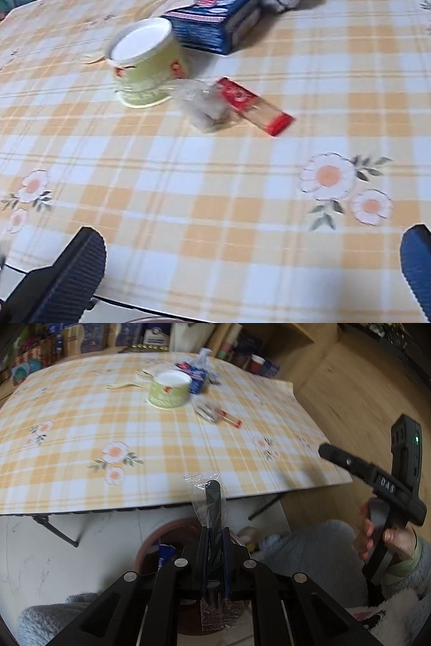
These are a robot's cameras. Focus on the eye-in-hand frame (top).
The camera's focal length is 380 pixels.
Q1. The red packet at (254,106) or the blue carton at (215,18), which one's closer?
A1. The red packet.

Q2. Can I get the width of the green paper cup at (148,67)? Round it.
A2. 7 cm.

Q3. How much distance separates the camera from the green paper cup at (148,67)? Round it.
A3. 33 cm.

